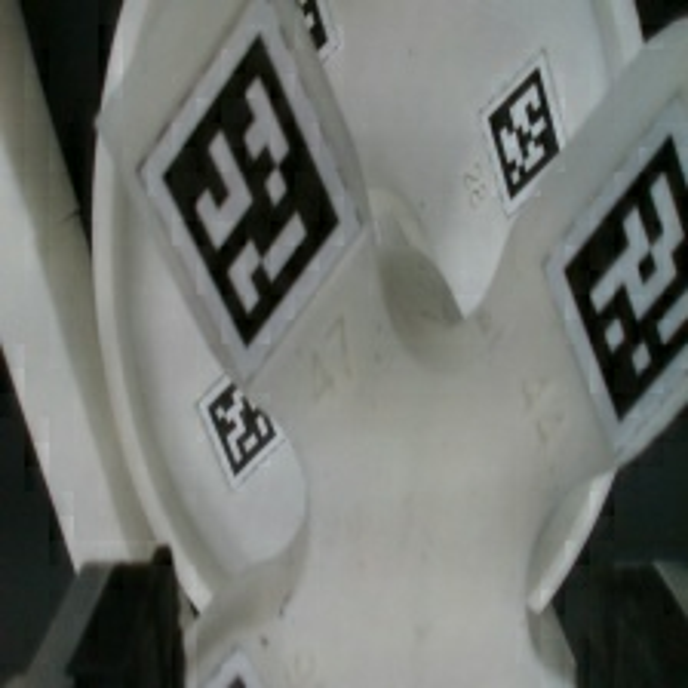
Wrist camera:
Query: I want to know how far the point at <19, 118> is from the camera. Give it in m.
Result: Roughly 0.163 metres.
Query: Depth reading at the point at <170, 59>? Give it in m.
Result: The point at <170, 59> sits about 0.073 metres away.
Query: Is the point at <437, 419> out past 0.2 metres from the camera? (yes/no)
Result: No.
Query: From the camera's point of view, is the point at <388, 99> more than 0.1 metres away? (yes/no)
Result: Yes.
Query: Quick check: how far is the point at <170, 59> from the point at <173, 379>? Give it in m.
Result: About 0.132 metres apart.
